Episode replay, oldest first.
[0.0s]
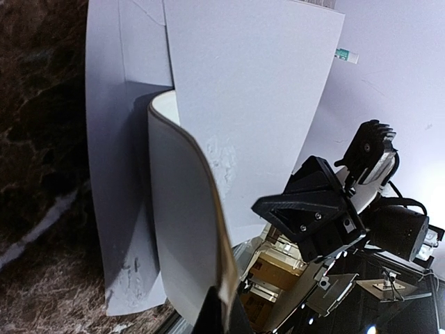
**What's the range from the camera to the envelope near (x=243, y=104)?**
roughly 11.8 cm

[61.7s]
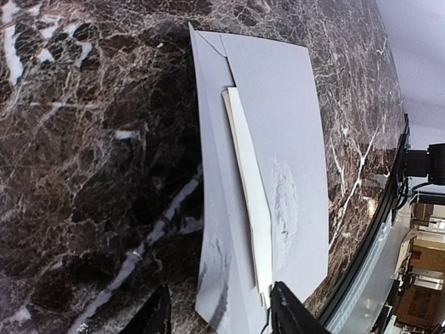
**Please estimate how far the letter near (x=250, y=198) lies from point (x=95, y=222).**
roughly 8.3 cm

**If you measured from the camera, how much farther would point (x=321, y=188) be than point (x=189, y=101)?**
roughly 7.8 cm

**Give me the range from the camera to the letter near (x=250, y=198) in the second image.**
roughly 13.4 cm

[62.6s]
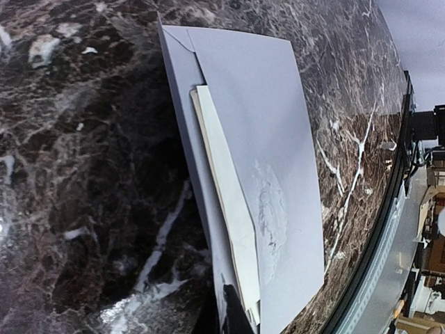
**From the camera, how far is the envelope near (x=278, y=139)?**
roughly 14.9 cm

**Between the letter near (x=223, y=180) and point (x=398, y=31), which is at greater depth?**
point (x=398, y=31)

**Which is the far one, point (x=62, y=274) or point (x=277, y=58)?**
point (x=277, y=58)

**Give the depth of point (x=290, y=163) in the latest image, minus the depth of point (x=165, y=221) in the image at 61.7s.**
4.9 cm

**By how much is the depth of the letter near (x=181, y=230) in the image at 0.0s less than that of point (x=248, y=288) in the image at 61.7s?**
4.7 cm

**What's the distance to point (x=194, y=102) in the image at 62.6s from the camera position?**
roughly 11.0 cm

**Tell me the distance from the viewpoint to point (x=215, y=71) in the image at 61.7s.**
roughly 11.9 cm

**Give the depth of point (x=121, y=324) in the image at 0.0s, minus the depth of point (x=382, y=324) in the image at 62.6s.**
-26.1 cm

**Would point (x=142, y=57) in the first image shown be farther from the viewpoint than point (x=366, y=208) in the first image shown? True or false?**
false

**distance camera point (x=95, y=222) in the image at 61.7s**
roughly 8.8 cm

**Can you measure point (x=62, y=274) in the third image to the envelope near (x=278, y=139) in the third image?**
roughly 14.2 cm

